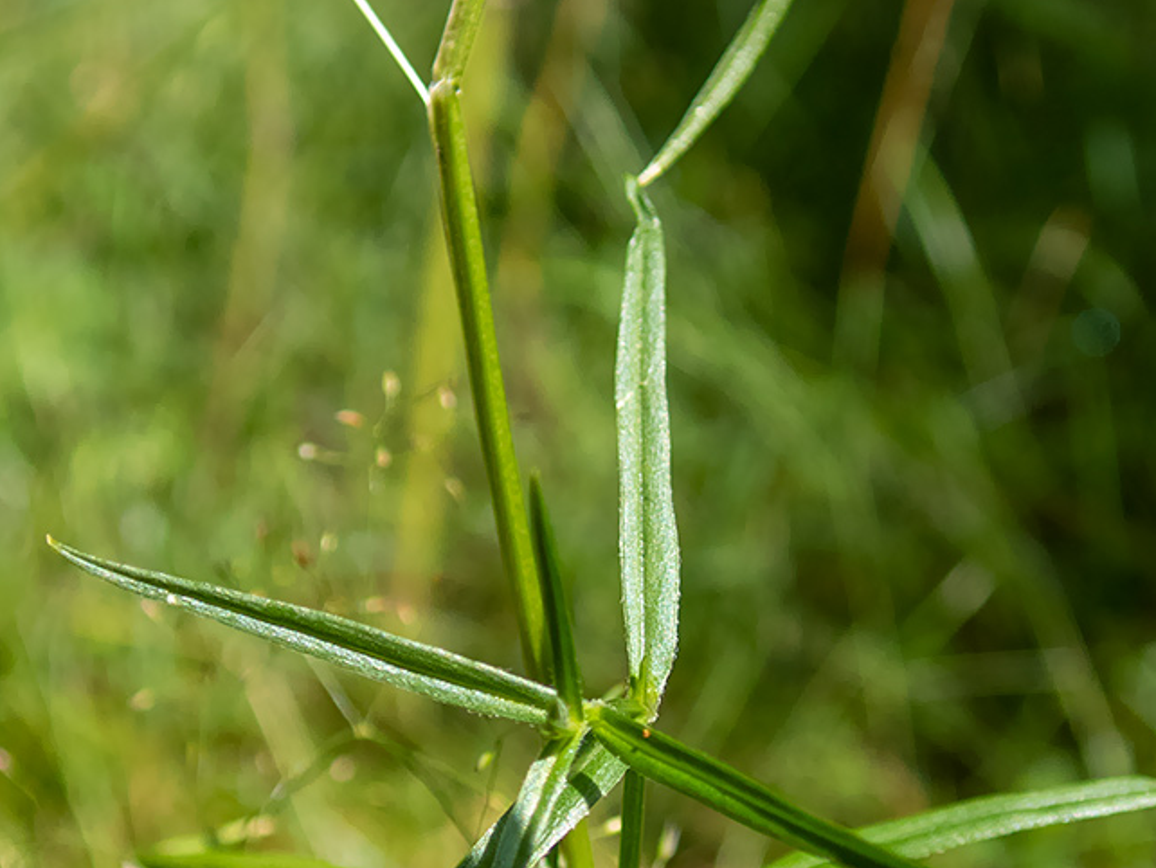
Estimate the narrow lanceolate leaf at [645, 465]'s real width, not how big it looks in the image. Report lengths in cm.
0.4 cm
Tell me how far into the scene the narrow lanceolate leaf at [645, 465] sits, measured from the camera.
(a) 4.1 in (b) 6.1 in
(b) 6.1 in
